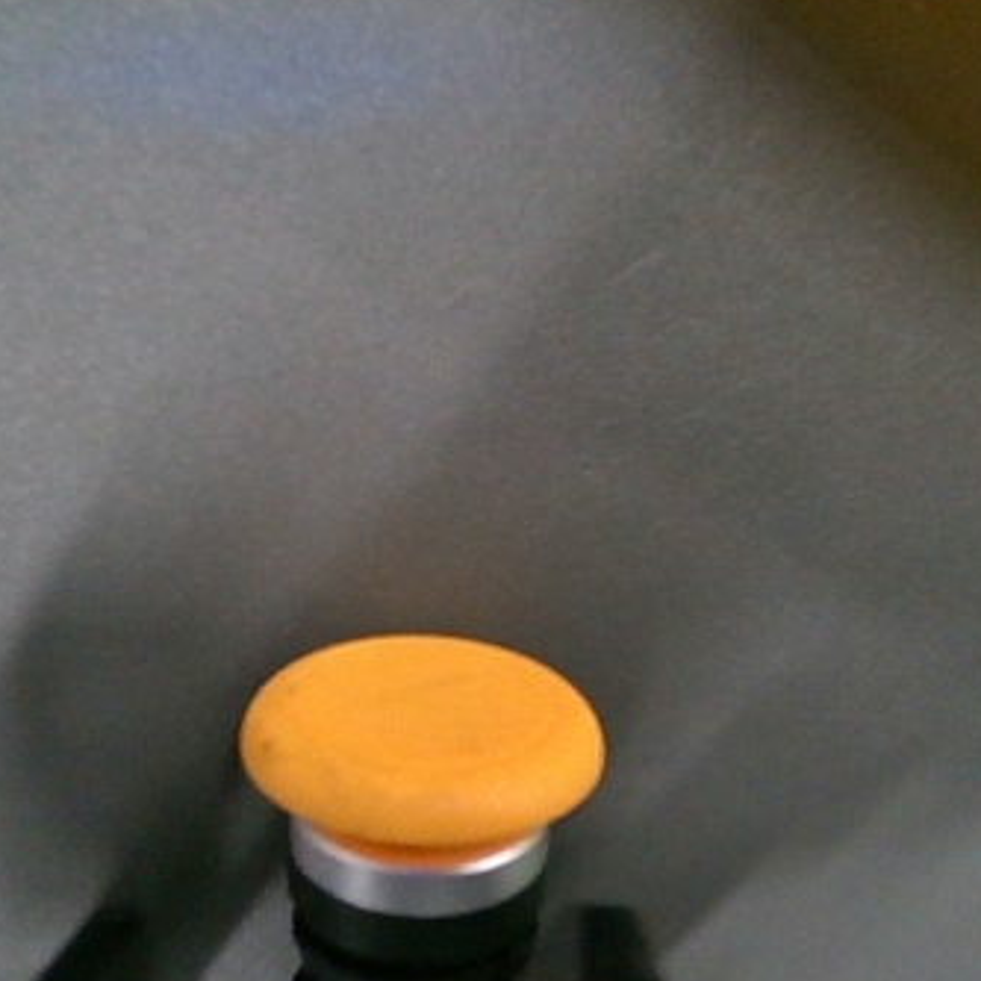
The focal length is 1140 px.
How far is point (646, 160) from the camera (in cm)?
12.6
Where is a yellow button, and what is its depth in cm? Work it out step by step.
Location: (410, 743)
Edge pixels: (243, 743), (602, 743)
Apparent span = 602 - 243 = 359 px
True span: about 3.9 cm
Distance = focal length * true span / apparent span = 1140 * 3.9 / 359 = 12.4 cm
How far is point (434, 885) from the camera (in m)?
0.12
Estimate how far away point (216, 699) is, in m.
0.14
